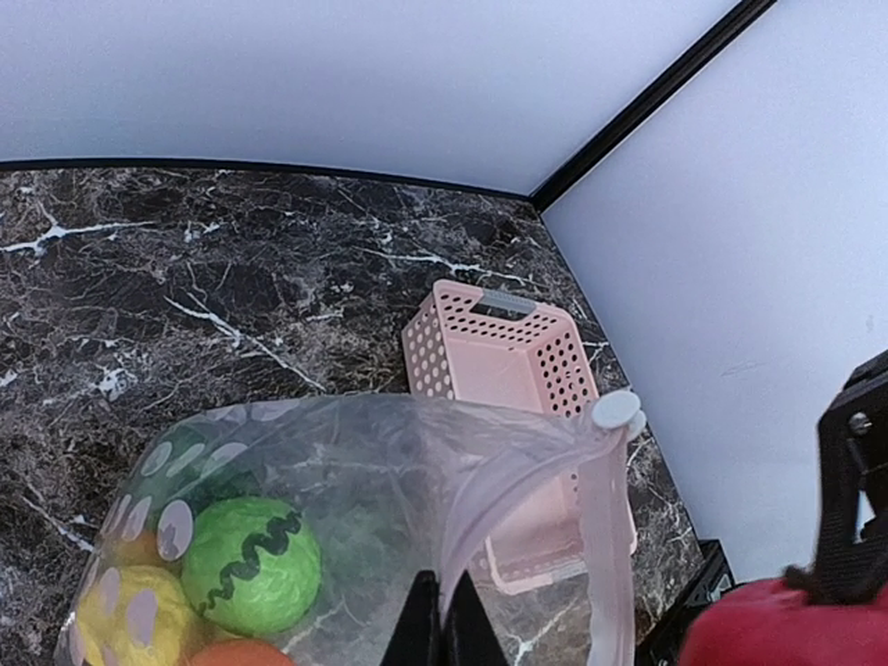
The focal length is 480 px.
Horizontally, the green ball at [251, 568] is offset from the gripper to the left.
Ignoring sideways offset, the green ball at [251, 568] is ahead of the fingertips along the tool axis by 7.7 cm.
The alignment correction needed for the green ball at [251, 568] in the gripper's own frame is 9.2 cm to the left and 10.1 cm down.
